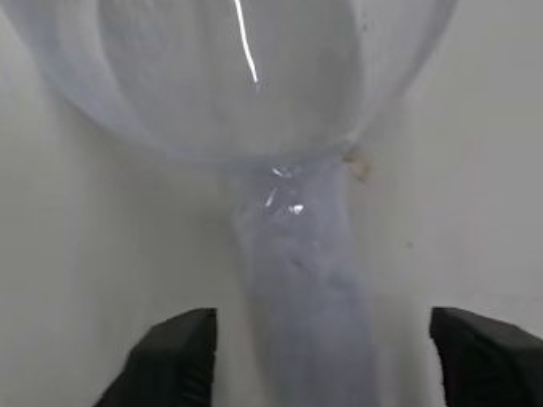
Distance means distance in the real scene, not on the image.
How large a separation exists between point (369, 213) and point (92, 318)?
0.176ft

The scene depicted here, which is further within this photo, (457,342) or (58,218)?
(58,218)

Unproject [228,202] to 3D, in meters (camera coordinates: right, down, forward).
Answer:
(-0.008, 0.000, 0.112)

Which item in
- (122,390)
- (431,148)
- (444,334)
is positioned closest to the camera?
(122,390)

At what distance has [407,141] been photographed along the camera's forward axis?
0.12 metres

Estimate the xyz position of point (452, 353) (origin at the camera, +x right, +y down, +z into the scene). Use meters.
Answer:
(0.026, 0.021, 0.089)

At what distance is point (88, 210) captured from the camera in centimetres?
11.6

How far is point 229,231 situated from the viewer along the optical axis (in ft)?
0.36

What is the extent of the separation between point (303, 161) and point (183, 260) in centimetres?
2.7

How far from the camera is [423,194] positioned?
4.81 inches

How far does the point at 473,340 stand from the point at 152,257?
0.06 m

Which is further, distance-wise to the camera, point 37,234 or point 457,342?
point 37,234

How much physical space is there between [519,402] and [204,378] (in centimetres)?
4.3

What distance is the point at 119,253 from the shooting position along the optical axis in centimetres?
11.5

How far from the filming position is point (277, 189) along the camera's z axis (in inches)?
4.30

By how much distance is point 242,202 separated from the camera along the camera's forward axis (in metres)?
0.11

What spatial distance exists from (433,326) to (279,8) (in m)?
0.06

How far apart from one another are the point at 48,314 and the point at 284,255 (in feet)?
0.15

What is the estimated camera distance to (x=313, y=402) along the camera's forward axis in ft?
0.33

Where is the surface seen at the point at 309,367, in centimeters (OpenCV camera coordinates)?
(0.6, 2.7, 10.1)

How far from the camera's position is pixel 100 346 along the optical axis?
114 millimetres

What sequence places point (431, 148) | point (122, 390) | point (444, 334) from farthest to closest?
1. point (431, 148)
2. point (444, 334)
3. point (122, 390)
